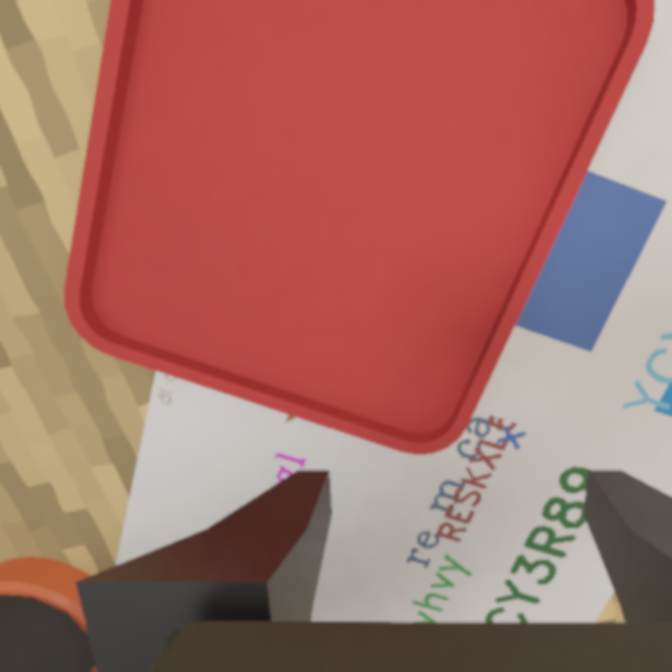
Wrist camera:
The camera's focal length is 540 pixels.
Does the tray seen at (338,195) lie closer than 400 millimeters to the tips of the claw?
Yes.
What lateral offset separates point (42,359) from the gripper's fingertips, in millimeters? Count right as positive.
-197
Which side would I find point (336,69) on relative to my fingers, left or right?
left
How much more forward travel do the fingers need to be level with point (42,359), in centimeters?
13
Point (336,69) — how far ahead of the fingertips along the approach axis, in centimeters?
12
